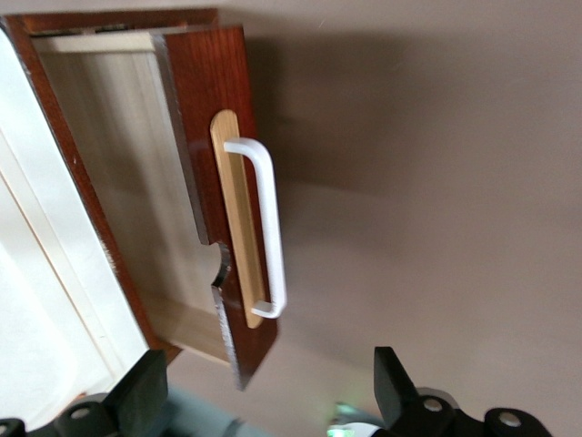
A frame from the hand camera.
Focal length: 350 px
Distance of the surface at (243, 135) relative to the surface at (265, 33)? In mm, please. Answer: 156 millimetres
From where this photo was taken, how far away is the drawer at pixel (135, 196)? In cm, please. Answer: 36.6 centimetres
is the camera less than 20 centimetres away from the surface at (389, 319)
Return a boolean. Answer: false
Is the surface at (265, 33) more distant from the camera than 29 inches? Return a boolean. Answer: false
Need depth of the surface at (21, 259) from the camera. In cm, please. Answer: 25.0 centimetres
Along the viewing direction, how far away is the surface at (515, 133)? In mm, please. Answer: 295 millimetres
